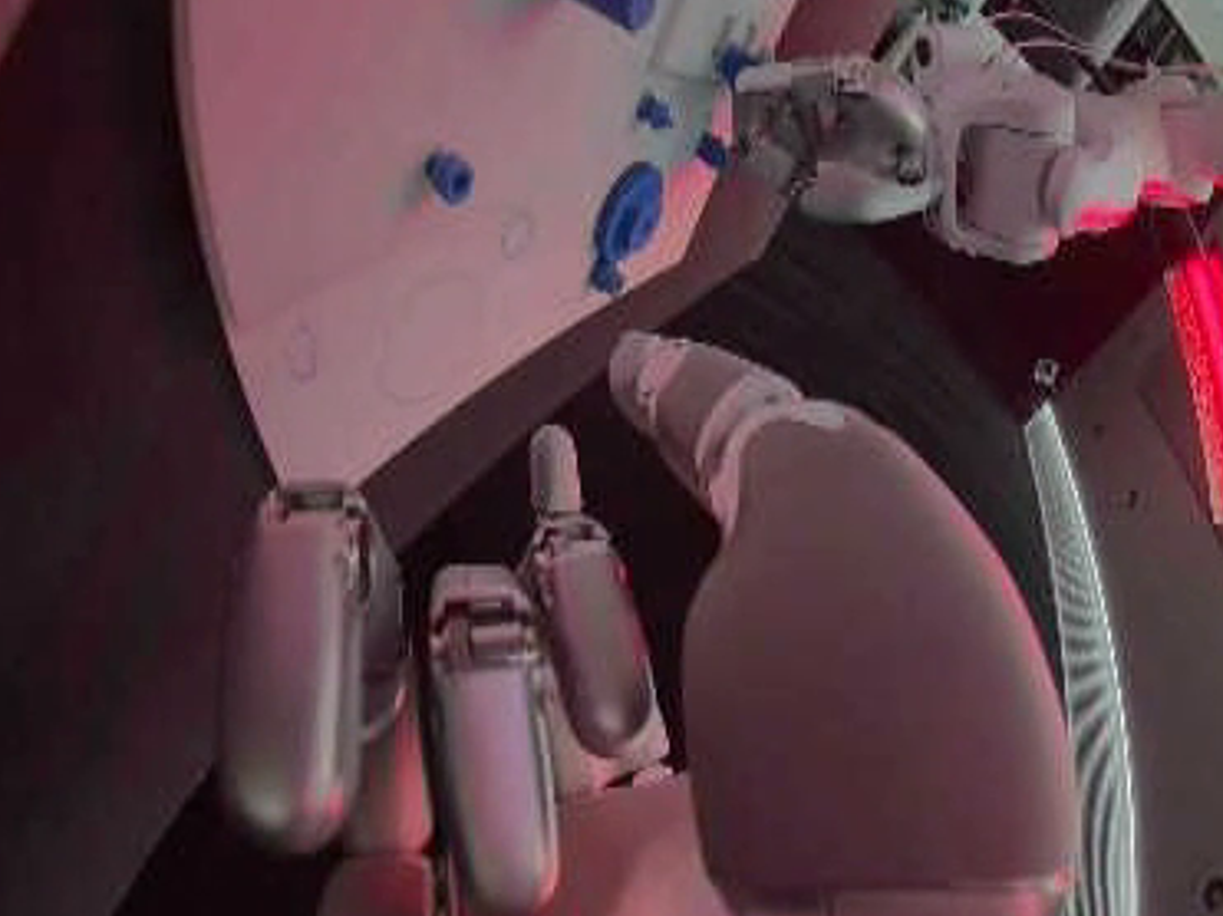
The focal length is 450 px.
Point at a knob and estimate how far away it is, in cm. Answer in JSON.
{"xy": [624, 219], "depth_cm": 26.3}
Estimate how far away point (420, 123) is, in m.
0.107
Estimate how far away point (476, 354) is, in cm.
23.4
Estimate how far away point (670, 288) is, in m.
0.474
